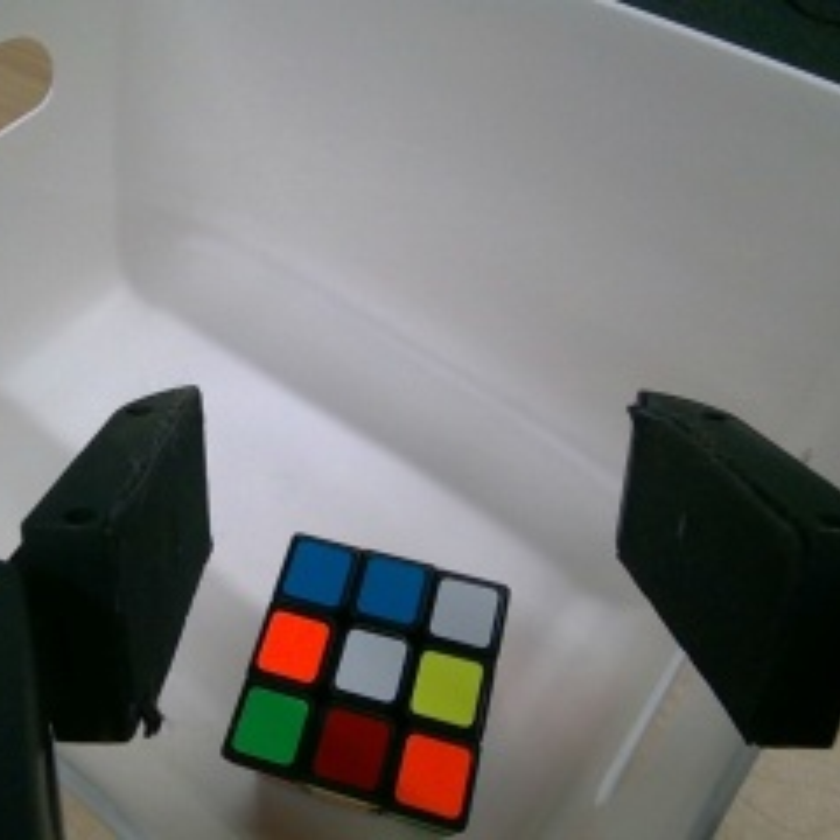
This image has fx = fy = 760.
[request] To be placed on the scrambled puzzle cube seen at (362,708), does the white plastic bin seen at (428,218) have to go down or up in the frame? Format: JSON
[reply] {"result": "down"}
[request] In the robot's view, is the scrambled puzzle cube seen at (362,708) wider than 9.9cm? Format: JSON
[reply] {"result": false}
